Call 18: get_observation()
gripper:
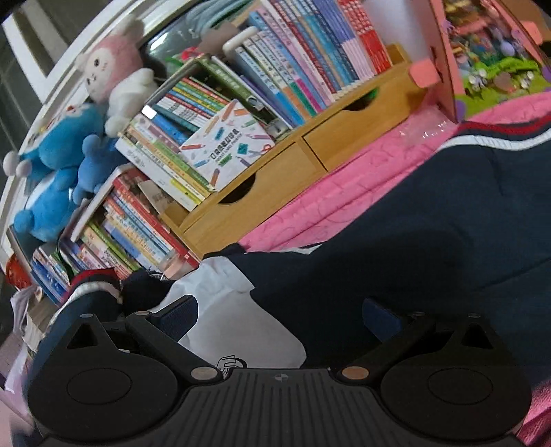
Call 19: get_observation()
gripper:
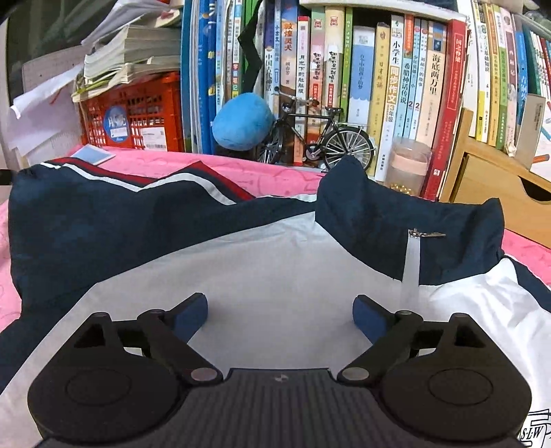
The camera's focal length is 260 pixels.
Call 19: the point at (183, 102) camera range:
305 millimeters
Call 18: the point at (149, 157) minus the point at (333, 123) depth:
57 millimeters
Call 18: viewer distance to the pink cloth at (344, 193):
290 millimeters
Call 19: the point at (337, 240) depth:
193 millimeters
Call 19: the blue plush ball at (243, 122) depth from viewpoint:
278 millimeters
